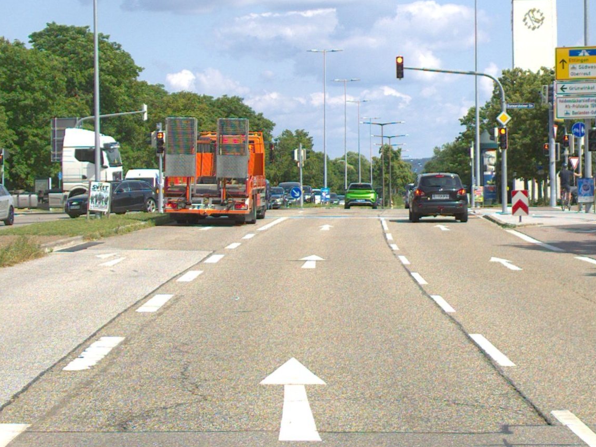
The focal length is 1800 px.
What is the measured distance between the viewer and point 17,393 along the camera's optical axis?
41.9 feet

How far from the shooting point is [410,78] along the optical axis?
6750cm

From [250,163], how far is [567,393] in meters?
40.1

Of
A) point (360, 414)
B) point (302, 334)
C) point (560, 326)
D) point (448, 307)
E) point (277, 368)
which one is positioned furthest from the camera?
point (448, 307)

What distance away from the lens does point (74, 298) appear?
73.8 ft

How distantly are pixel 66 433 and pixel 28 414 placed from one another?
2.93 ft

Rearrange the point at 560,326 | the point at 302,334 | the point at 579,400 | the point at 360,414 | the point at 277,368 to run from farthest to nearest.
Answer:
1. the point at 560,326
2. the point at 302,334
3. the point at 277,368
4. the point at 579,400
5. the point at 360,414

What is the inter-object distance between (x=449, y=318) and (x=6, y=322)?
15.9 feet

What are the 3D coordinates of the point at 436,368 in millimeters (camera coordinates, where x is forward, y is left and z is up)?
(14754, -1140, -1176)

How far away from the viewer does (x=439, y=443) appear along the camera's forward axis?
1050 centimetres

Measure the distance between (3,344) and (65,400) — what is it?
407 cm

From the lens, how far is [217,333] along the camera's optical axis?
1773 centimetres

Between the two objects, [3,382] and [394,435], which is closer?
[394,435]

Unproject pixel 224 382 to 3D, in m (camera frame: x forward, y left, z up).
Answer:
(13.59, 0.56, -1.19)

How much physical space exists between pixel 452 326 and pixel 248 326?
2132 millimetres

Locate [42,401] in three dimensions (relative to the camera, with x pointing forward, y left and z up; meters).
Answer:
(12.39, 1.75, -1.21)

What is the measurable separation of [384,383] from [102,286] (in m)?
11.6

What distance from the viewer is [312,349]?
16.2 m

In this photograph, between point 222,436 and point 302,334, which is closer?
point 222,436

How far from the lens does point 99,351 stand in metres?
15.8

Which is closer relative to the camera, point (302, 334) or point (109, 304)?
point (302, 334)

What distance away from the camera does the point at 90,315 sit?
20.0 metres

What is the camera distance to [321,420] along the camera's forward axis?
11.5 metres
